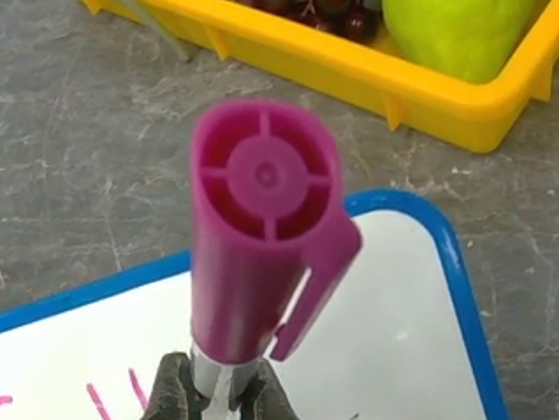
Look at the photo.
**Tell me how far into the scene pixel column 512, row 125 sits, measured from the camera.**
36.4 centimeters

**Report the depth value at pixel column 104, row 343.**
19.8 centimeters

**For the log: distance between pixel column 457, row 398 and pixel column 109, row 69?**
36.3 centimeters

**Pixel column 512, row 125 and pixel column 433, row 53: distance?**
5.6 centimeters

**quick q: pixel column 129, row 2 under 70 centimeters from the cam? True or false?**
True

**Is pixel column 109, row 69 nearer to the camera than pixel column 457, row 398, or the other way round?**
Pixel column 457, row 398

**Do you think pixel column 433, row 53 or pixel column 417, row 260 is closer to the camera?**
Pixel column 417, row 260

